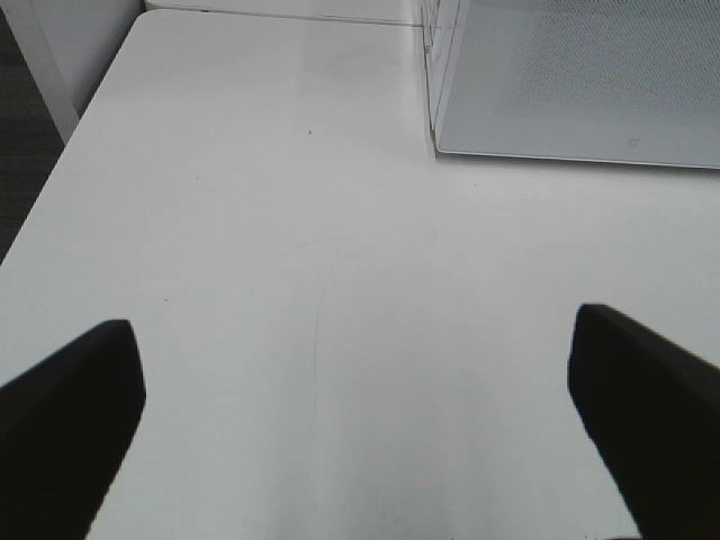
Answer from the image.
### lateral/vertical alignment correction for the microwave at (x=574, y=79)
18.5 centimeters to the right, 3.6 centimeters up

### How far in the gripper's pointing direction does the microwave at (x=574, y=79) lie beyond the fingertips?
About 37.9 centimeters

